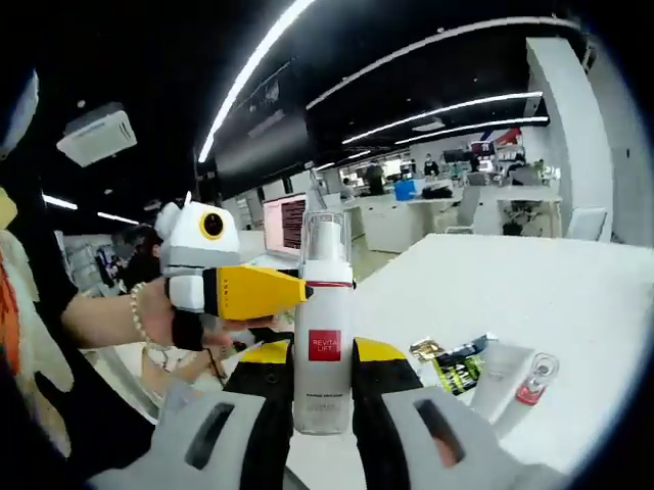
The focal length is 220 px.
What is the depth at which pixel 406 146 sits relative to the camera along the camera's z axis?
5371 mm

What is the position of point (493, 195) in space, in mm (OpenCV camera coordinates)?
(1951, -579, 1877)

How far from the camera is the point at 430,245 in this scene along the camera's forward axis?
0.994m

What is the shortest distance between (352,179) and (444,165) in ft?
8.503

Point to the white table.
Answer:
(572,296)

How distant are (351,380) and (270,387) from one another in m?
0.041

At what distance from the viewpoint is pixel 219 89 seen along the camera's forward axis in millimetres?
1958

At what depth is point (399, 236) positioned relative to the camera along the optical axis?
281.8 centimetres

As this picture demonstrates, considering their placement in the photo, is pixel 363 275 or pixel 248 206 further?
pixel 248 206

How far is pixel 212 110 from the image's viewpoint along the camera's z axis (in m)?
2.368

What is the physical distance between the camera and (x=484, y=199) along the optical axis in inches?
71.25

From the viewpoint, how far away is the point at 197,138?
294.6cm

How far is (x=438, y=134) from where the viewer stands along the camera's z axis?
4.986m

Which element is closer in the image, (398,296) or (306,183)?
(398,296)

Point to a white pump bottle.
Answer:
(323, 346)

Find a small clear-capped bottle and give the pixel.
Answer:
(536,380)

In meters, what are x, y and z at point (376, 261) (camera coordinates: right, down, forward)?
(0.721, 0.222, 2.888)

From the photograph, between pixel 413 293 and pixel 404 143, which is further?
pixel 404 143

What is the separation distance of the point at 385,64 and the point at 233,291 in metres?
3.532

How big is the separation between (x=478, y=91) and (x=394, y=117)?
2.183 m

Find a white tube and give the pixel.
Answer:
(501, 380)
